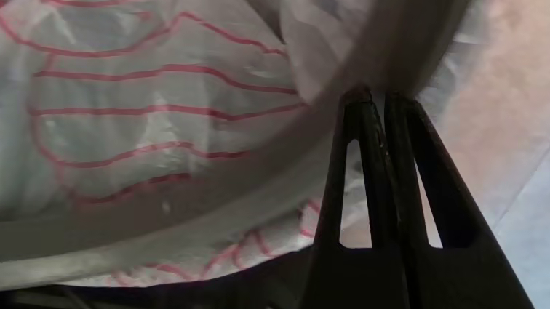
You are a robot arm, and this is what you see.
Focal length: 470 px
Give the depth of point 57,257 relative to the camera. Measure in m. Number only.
0.193
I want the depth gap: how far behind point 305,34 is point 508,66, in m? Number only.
0.241
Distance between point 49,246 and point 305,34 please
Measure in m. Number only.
0.128
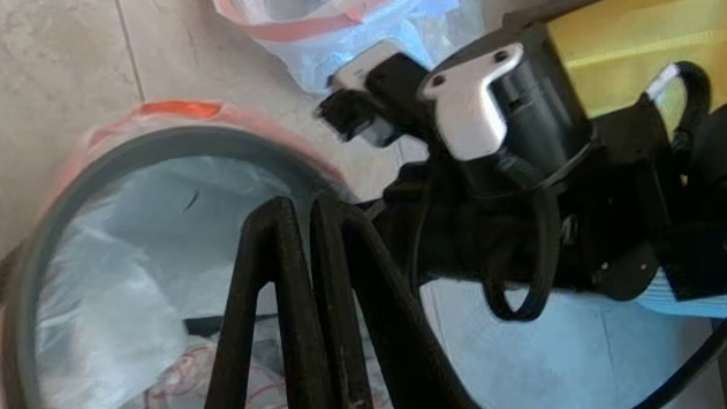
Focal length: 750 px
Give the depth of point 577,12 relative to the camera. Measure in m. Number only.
0.905
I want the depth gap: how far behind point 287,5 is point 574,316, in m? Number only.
0.319
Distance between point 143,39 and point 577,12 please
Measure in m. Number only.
0.492
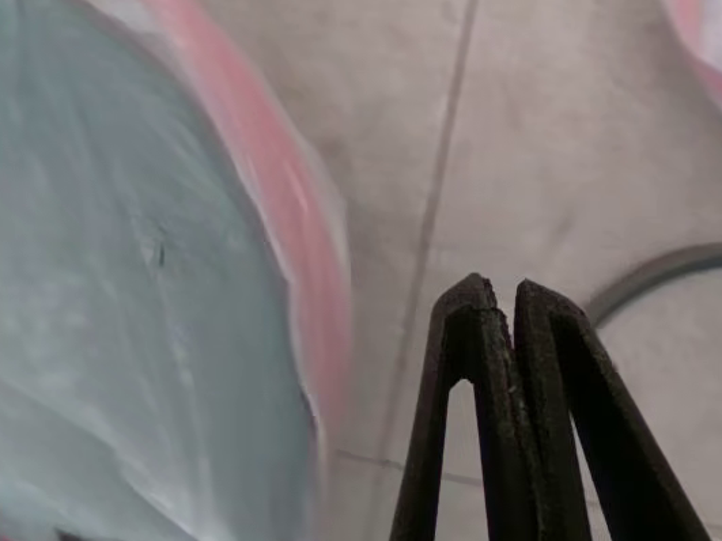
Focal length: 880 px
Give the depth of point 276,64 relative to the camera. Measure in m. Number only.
0.497
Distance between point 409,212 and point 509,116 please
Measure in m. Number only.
0.076
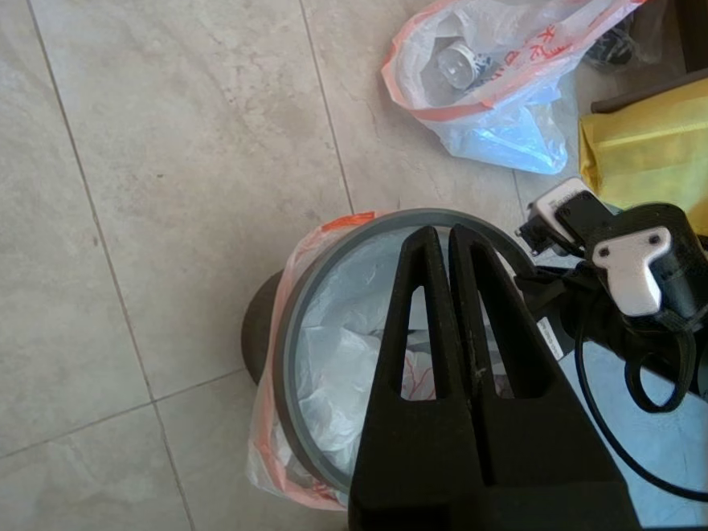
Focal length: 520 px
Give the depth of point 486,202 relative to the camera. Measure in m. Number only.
0.821
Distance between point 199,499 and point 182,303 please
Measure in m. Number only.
0.238
